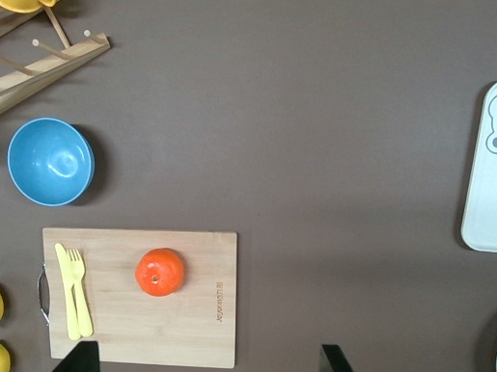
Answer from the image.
- What's the actual width across the blue bowl?
(A) 13 cm (B) 23 cm (C) 8 cm
- A
- Give your best guess for how wide the orange at (158, 273) is.
(A) 25 cm (B) 7 cm (C) 14 cm (D) 45 cm
- B
- How far into the scene is the blue bowl, counting from the camera?
(A) 261 cm (B) 126 cm (C) 61 cm (D) 29 cm
- C
- Compute the depth of the wooden cutting board in camera coordinates.
(A) 35 cm (B) 117 cm (C) 19 cm (D) 64 cm
- D
- Can you tell how far the orange at (158, 273) is from the camera?
(A) 57 cm (B) 38 cm
- A
